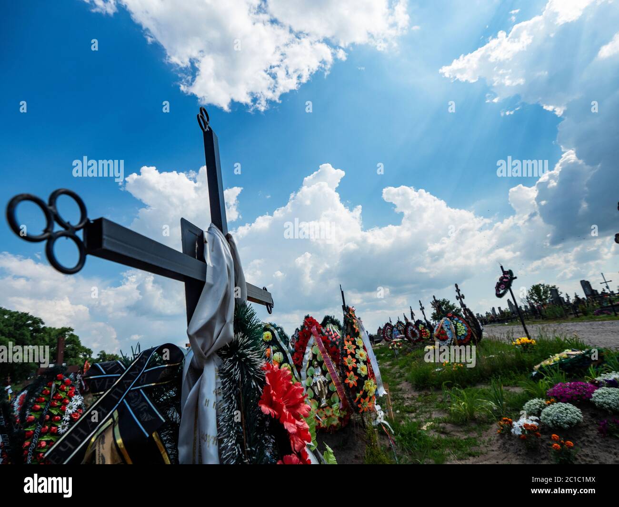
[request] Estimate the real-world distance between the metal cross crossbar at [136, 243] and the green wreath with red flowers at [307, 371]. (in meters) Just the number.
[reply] 2.222
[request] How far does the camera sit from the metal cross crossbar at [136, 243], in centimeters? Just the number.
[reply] 101.5
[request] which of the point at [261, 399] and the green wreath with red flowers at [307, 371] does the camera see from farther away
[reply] green wreath with red flowers at [307, 371]
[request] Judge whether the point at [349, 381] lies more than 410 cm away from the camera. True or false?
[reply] false
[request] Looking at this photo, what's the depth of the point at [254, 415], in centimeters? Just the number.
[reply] 124.7
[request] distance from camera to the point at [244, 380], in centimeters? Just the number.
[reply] 127.3
